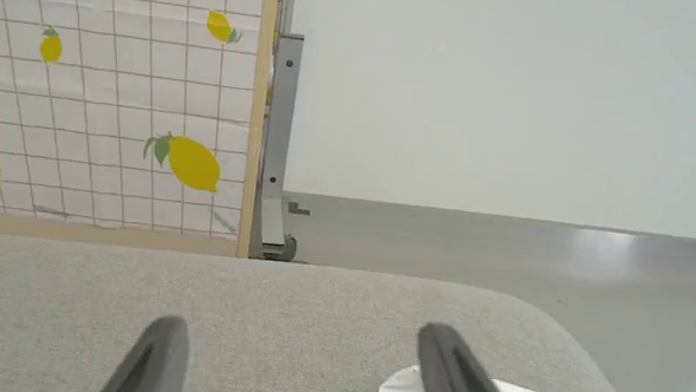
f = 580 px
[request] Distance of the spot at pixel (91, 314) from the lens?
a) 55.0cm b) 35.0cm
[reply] b)
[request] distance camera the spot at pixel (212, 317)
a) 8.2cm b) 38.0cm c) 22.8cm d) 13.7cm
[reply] b)
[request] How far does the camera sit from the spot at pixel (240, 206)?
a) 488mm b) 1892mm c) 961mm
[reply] c)
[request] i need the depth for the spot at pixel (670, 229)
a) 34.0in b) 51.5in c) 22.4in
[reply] b)
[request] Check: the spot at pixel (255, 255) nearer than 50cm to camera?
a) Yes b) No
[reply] b)
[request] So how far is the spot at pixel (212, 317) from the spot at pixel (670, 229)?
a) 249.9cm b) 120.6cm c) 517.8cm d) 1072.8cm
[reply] b)
